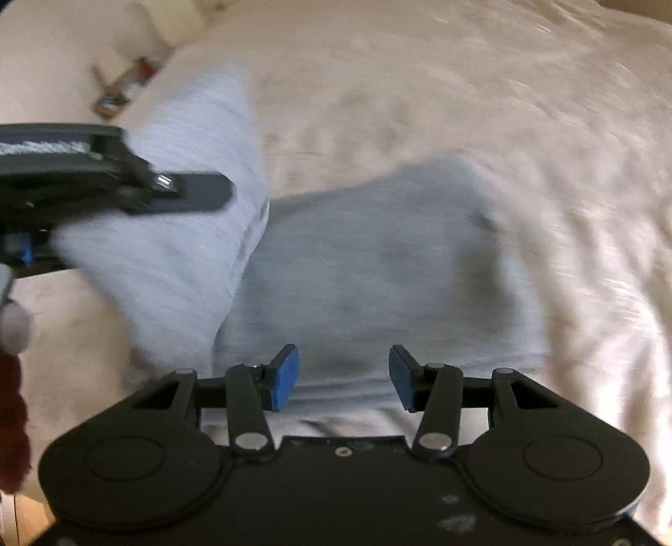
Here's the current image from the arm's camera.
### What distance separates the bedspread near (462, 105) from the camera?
25.9 centimetres

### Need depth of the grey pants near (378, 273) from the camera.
20.0 centimetres

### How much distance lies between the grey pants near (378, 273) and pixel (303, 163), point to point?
15.5 centimetres

